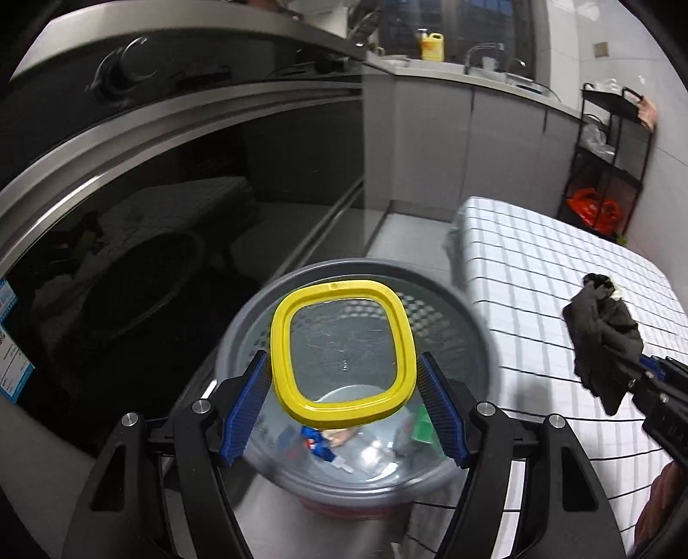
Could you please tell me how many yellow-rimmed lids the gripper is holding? The gripper is holding one yellow-rimmed lid.
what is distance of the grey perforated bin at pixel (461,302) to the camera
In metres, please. 0.258
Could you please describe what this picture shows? In a kitchen with grey cabinets, a black gripper holds a clear lid with a yellow rim above a grey bin, beside a table with a white checked cover, while another gripper at the right holds a dark cloth.
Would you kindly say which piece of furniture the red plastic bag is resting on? The red plastic bag is on the black rack.
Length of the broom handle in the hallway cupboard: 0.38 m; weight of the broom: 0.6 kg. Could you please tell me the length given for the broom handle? The broom handle's length is given as 0.38 m.
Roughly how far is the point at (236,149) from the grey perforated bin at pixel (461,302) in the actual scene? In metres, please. 0.316
